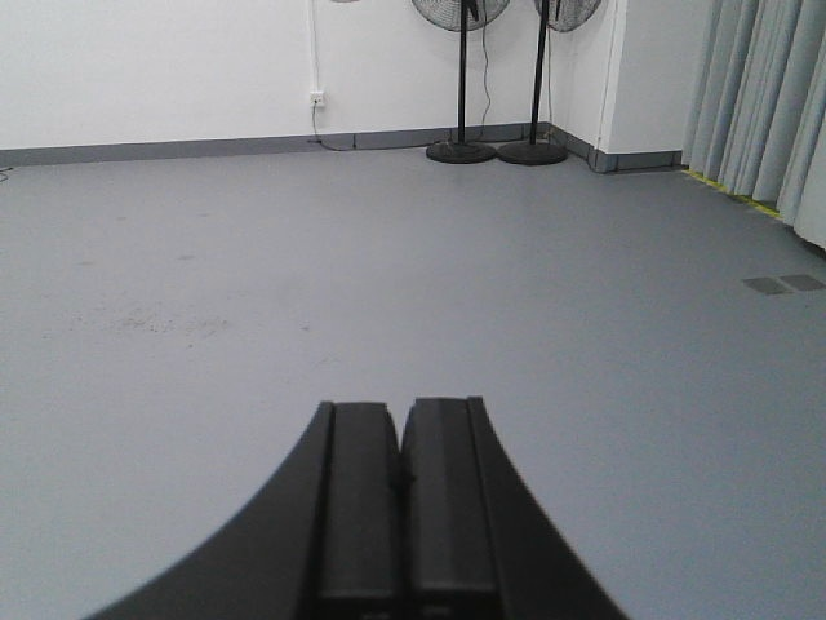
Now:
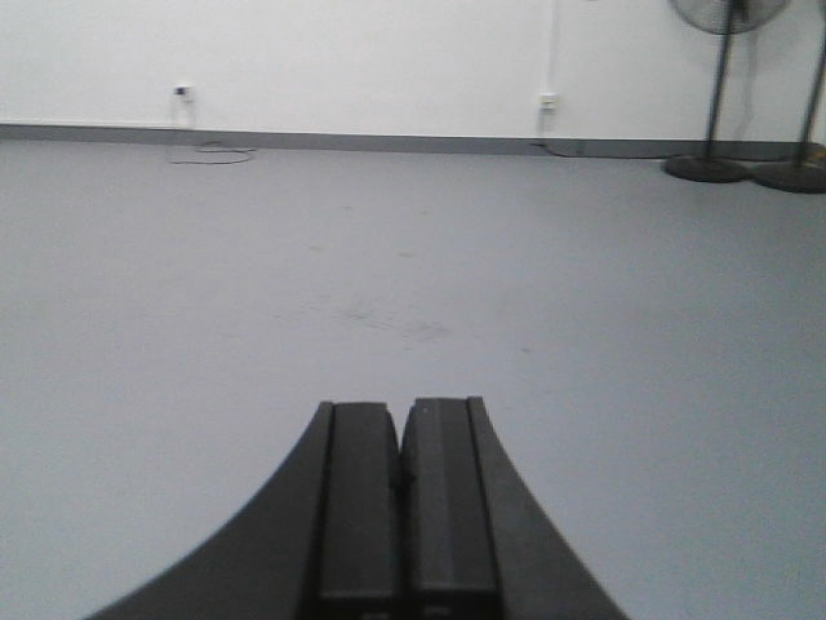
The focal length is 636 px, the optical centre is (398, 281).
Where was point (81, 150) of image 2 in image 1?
out of view
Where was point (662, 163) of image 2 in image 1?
[425, 150]
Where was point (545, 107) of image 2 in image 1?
[316, 105]
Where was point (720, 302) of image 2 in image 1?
[472, 264]
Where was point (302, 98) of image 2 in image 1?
[59, 109]
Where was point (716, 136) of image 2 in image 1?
[466, 122]
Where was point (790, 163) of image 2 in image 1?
[527, 141]
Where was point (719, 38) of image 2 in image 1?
[457, 34]
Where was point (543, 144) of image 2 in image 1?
[320, 140]
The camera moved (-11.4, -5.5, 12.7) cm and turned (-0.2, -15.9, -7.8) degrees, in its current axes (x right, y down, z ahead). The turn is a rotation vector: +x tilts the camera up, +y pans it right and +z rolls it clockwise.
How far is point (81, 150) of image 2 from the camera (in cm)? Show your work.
Same point in image 1: out of view, so can't triangulate
Depth by eye ≈ 372.3 cm
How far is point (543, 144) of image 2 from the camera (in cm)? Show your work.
Same point in image 1: (320, 140)
Lens distortion: small
Corrected for the turn = (320, 140) rotated by (0.2, 15.9, 7.8) degrees = (518, 139)
Shift in x = 518 - 543 = -25 px
Pixels from centre = 518 - 398 = 120 px
Depth = (focal length * move right - pixels from centre * move ahead) / shift = (636 * (-11.4) - 120 * 12.7) / (-25) = (-7250.4 - 1524) / (-25) = -8774.4 / (-25) = 351.0 cm
